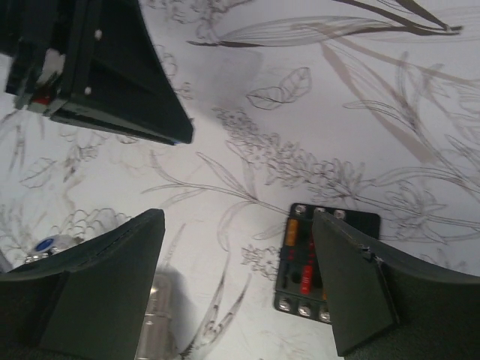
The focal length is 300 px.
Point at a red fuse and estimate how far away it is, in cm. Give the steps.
Pixel: (305, 286)
Opposite edges: (304, 294), (308, 265)
Span in the image = √((308 − 304)² + (294 − 265)²) = 29 px
Real span ≈ 1.9 cm
Depth = focal length × real span / span in the image = 300 × 1.9 / 29 = 19.7 cm
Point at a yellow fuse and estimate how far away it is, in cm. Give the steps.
Pixel: (292, 228)
Opposite edges: (289, 245), (294, 219)
Span in the image = √((294 − 289)² + (245 − 219)²) = 26 px
Real span ≈ 2.0 cm
Depth = focal length × real span / span in the image = 300 × 2.0 / 26 = 23.1 cm
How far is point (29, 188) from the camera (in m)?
0.37
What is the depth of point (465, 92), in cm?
23.2
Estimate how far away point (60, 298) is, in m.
0.06
